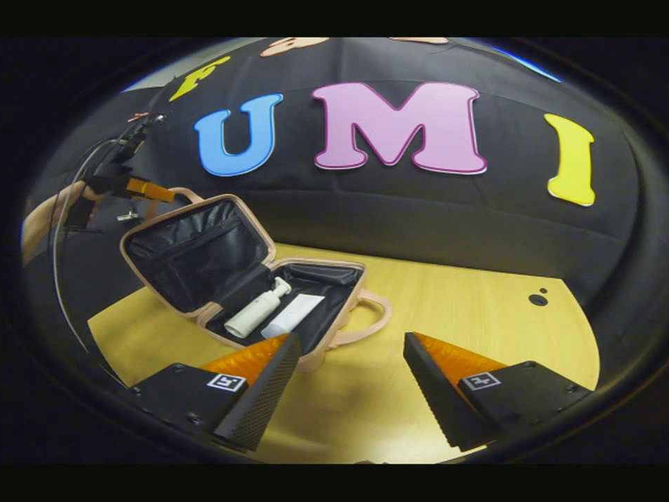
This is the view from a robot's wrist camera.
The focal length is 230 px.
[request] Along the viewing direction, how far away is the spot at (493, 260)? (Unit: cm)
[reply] It's roughly 47.2 cm from the lens.
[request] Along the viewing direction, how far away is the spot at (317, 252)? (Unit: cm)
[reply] It's roughly 68.1 cm from the lens.
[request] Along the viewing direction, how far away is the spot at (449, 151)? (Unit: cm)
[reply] It's roughly 36.2 cm from the lens.
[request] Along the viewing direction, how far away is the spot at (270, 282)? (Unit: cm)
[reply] It's roughly 49.7 cm from the lens.
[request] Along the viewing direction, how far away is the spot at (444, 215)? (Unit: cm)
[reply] It's roughly 45.1 cm from the lens.
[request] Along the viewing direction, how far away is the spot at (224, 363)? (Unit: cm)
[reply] It's roughly 9.4 cm from the lens.
